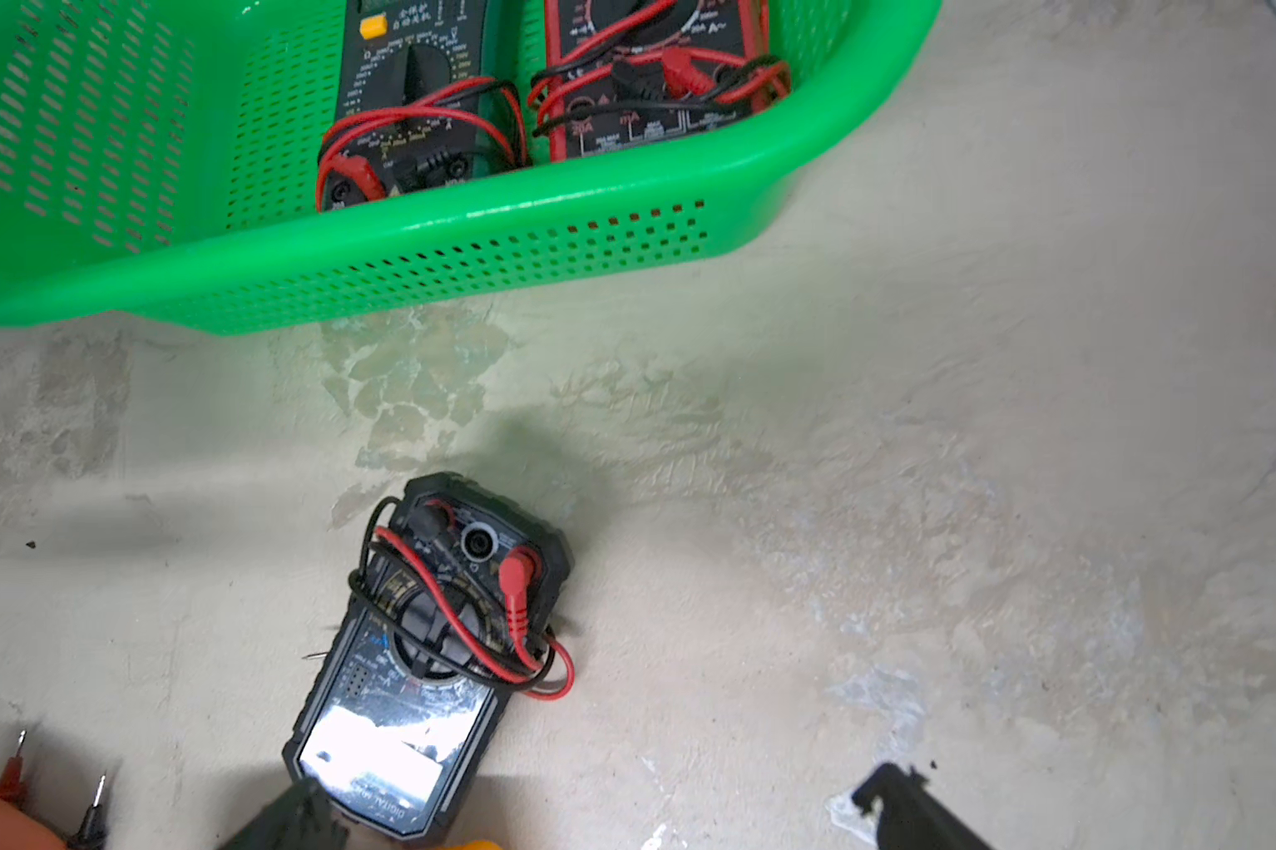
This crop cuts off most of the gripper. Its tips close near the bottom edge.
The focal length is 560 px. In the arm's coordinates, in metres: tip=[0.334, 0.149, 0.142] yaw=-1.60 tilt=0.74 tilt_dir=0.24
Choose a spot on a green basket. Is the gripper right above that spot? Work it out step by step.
Green basket: at (115, 168)
Going straight down, the gripper lands at: (682, 721)
Offset right in the picture ≈ -0.278 m
Offset up in the picture ≈ 0.243 m
Picture right, in the arm's axes = (cos(yaw), sin(yaw)) = (cos(-1.60), sin(-1.60)) = (-0.029, -1.000)
Picture up, in the arm's axes = (-sin(yaw), cos(yaw)) = (1.000, -0.029)
Move = offset right · picture right + offset up · picture up = -0.278 · (-0.029, -1.000) + 0.243 · (1.000, -0.029) = (0.251, 0.271) m
New position = tip + move = (0.334, 0.149) + (0.251, 0.271) = (0.585, 0.420) m
Distance to move = √(0.251² + 0.271²) = 0.369 m
Lined up (within 0.02 m)? 0.369 ≥ 0.02, so no
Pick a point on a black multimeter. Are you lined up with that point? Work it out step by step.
Black multimeter: at (420, 46)
Going straight down, the gripper lands at: (682, 721)
Offset right in the picture ≈ -0.110 m
Offset up in the picture ≈ 0.275 m
Picture right, in the arm's axes = (cos(yaw), sin(yaw)) = (cos(-1.60), sin(-1.60)) = (-0.029, -1.000)
Picture up, in the arm's axes = (-sin(yaw), cos(yaw)) = (1.000, -0.029)
Move = offset right · picture right + offset up · picture up = -0.110 · (-0.029, -1.000) + 0.275 · (1.000, -0.029) = (0.278, 0.102) m
New position = tip + move = (0.334, 0.149) + (0.278, 0.102) = (0.612, 0.251) m
Distance to move = √(0.278² + 0.102²) = 0.296 m
Lined up (within 0.02 m)? 0.296 ≥ 0.02, so no
